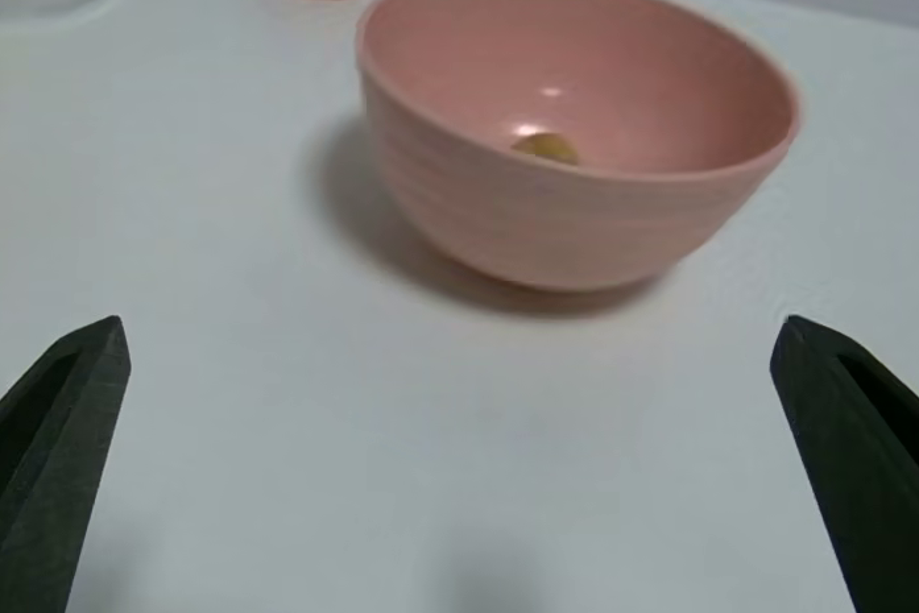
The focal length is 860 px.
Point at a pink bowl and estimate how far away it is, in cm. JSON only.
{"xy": [504, 54], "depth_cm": 35.1}
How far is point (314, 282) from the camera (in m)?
0.309
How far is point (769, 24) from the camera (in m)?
0.519
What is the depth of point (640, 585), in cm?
23.3
